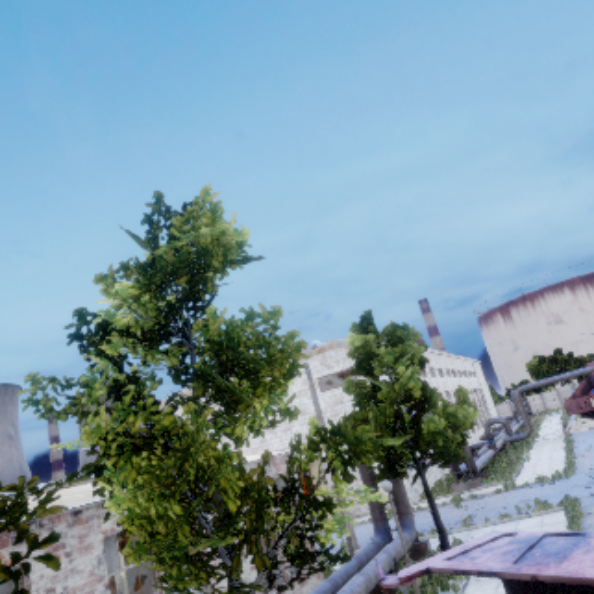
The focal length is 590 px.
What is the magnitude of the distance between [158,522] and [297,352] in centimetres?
312

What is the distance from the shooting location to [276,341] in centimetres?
1020

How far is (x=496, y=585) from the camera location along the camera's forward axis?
17.6 m

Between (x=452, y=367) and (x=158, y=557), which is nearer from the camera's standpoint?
(x=158, y=557)

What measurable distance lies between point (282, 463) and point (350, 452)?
1310 cm

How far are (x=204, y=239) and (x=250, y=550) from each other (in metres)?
4.80

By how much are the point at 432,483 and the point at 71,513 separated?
36.6 meters

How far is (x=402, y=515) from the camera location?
2300 cm

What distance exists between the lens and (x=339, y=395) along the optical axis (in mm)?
42376

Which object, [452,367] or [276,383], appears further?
[452,367]

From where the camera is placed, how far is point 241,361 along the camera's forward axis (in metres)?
10.1

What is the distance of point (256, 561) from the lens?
8.66 m

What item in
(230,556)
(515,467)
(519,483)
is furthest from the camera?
(515,467)

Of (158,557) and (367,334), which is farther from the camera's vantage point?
(367,334)

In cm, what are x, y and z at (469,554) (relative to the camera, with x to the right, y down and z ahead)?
(223, 330, 795)

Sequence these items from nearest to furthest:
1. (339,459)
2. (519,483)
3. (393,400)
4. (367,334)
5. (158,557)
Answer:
(158,557), (339,459), (393,400), (367,334), (519,483)

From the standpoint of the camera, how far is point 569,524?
20.4 metres

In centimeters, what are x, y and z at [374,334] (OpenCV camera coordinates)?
(319, 147, 2449)

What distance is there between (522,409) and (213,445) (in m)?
53.3

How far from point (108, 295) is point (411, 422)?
15517 mm

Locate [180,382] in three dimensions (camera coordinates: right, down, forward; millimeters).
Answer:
(-1900, 1363, 9841)

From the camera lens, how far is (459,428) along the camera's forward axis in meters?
22.1

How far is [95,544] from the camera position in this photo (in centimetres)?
1333
